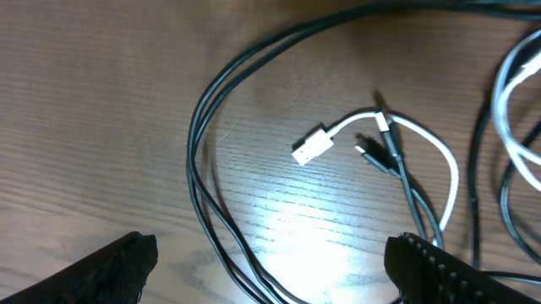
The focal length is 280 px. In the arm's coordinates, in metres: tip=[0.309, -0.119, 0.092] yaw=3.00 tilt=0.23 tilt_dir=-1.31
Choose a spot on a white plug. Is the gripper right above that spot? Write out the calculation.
White plug: at (318, 143)
Going straight down, the gripper lands at: (284, 165)
Gap right in the picture: about 0.023 m
Gap up in the picture: about 0.018 m
Picture right, in the arm's axes = (cos(yaw), sin(yaw)) = (cos(3.00), sin(3.00)) = (-0.990, 0.141)
Picture up, in the arm's axes = (-sin(yaw), cos(yaw)) = (-0.141, -0.990)
Move = gap right * picture right + gap up * picture up = 0.023 * (-0.990, 0.141) + 0.018 * (-0.141, -0.990) = (-0.025, -0.015) m
Target = tip + move = (0.309, -0.119) + (-0.025, -0.015) = (0.284, -0.134) m
Length of the move = sqrt((-0.025)^2 + (-0.015)^2) = 0.029 m
Lined up (within 0.02 m)? 0.029 >= 0.02, so no
